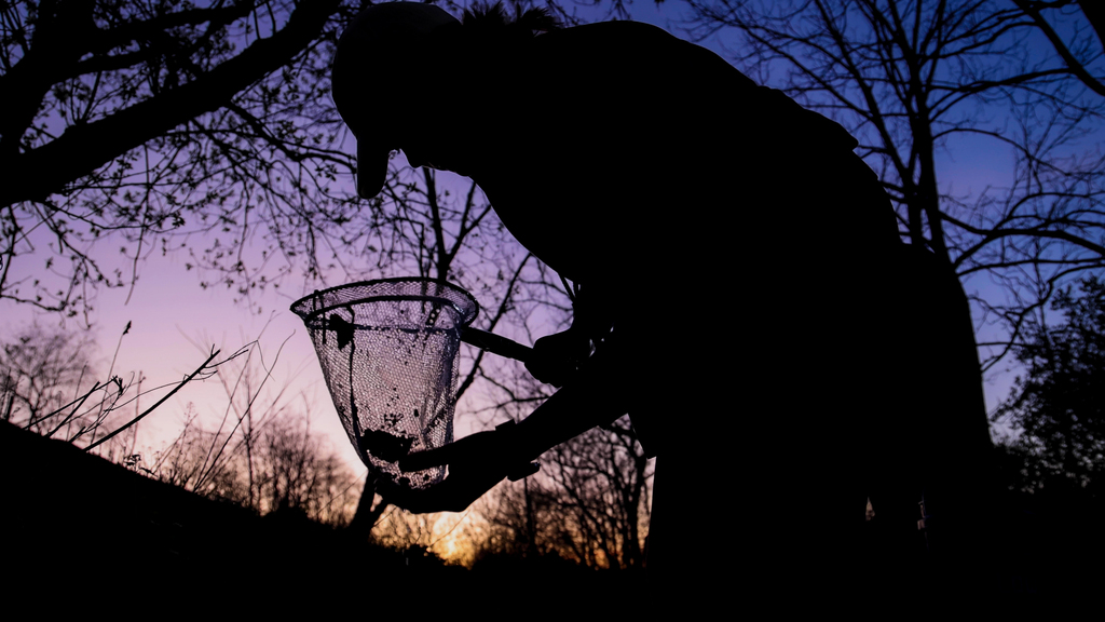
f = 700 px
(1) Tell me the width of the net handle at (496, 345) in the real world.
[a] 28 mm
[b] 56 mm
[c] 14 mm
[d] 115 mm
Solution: [a] 28 mm
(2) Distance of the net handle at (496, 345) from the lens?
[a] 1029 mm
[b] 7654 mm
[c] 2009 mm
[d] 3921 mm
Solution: [a] 1029 mm
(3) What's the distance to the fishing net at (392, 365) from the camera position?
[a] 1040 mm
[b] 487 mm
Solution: [a] 1040 mm
